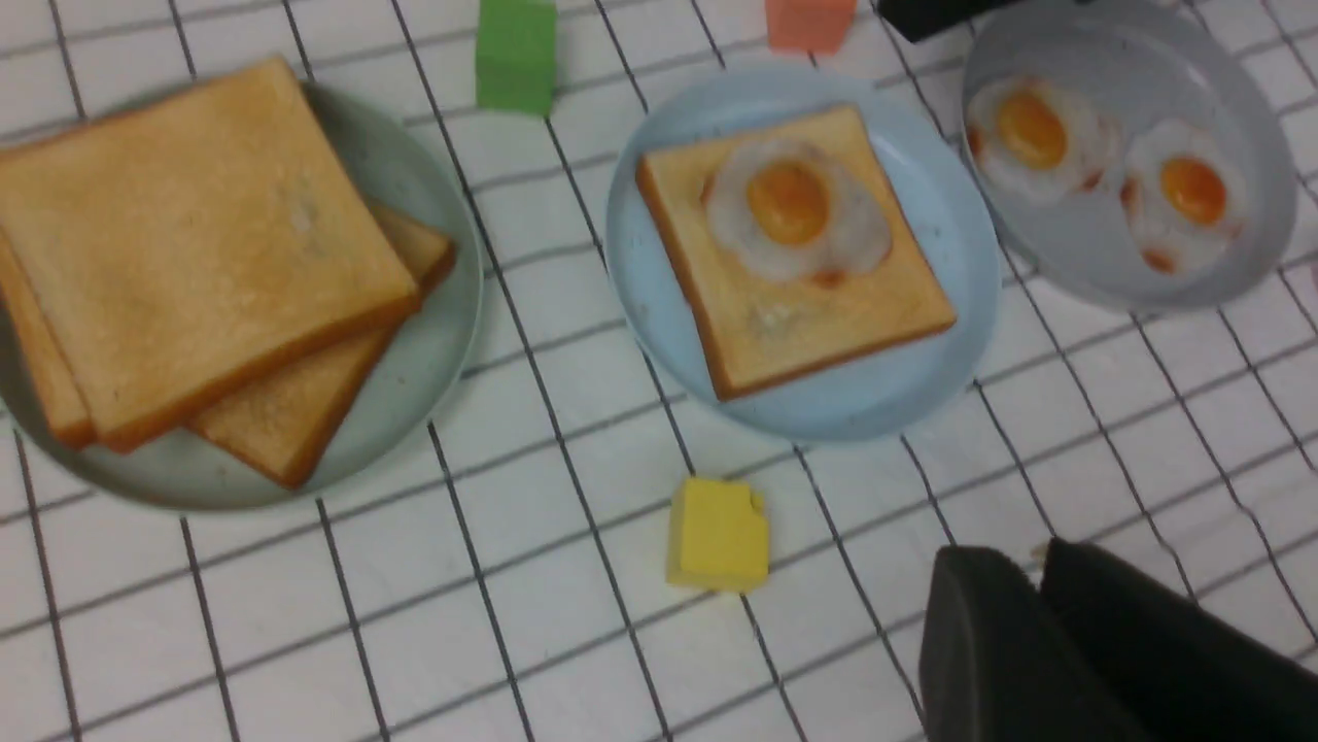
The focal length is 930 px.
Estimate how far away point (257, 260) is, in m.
0.353
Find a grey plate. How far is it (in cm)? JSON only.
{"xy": [1114, 47], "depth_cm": 52.0}
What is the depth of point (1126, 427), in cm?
43.8
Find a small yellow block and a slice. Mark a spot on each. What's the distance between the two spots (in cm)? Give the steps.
Small yellow block: at (716, 521), depth ≈ 35.2 cm
Slice: at (208, 261), depth ≈ 35.0 cm
Gap across the image ≈ 21.4 cm
Depth gap = 35.2 − 35.0 = 0.2 cm
Total distance = √(gap across the image² + depth gap²) = √(21.4² + 0.2²) = 21.4 cm
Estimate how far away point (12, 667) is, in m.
0.323
